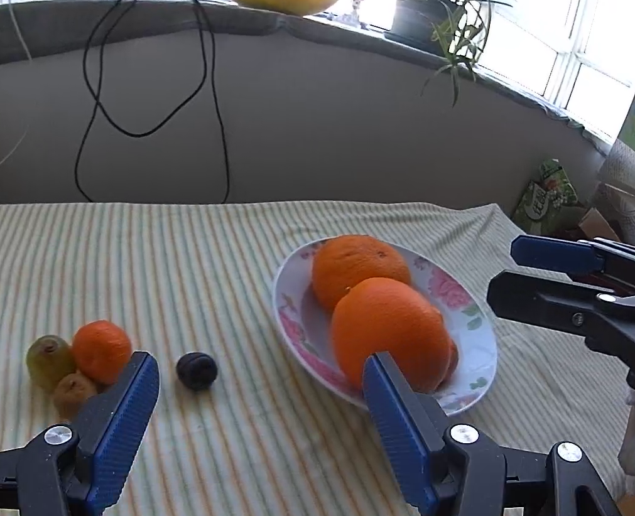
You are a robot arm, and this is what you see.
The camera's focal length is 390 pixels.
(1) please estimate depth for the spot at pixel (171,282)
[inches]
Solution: About 10.8 inches.
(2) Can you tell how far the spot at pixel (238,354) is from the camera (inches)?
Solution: About 9.6 inches.
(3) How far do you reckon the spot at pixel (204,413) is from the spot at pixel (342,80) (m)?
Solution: About 0.508 meters.
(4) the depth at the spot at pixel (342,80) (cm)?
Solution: About 54.5 centimeters.
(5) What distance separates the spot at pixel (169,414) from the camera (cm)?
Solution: About 19.5 centimeters.
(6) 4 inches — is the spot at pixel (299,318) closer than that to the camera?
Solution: No.
